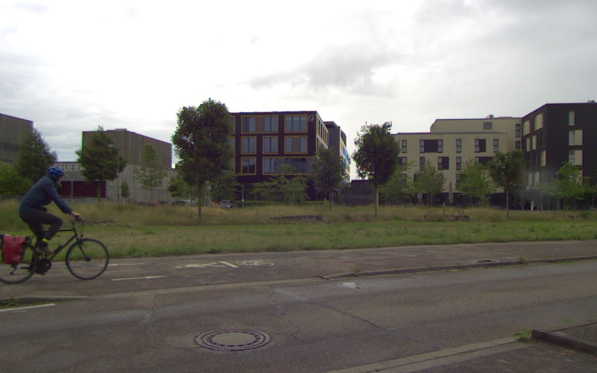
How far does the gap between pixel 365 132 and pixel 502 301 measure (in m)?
26.3

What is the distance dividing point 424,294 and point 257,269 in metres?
3.72

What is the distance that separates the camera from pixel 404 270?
10.4 metres

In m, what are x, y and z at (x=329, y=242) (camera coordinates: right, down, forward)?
(0.92, 1.63, 14.50)

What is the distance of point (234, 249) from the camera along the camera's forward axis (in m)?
13.0

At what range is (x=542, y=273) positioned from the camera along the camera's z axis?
394 inches

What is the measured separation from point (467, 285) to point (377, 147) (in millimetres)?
23713

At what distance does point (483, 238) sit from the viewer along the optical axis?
17.2m

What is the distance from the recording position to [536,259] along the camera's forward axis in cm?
1246

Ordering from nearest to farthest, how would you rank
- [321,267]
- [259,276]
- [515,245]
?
[259,276] < [321,267] < [515,245]

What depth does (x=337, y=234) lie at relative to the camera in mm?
17630

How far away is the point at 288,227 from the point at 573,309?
657 inches

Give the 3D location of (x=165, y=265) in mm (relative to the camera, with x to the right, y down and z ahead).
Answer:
(-2864, 1636, 10399)

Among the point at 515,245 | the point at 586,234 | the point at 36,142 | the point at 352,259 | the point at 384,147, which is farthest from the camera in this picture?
the point at 36,142

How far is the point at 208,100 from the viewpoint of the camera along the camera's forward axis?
27728mm

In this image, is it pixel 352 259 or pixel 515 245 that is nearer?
pixel 352 259

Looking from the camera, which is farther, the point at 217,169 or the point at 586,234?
the point at 217,169

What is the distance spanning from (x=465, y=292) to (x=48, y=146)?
154 feet

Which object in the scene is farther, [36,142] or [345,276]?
[36,142]

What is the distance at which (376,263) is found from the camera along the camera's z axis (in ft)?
36.5

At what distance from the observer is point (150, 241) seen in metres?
15.5

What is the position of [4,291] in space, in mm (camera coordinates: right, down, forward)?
(-4601, 1586, 7605)

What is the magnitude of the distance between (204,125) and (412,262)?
1840 cm
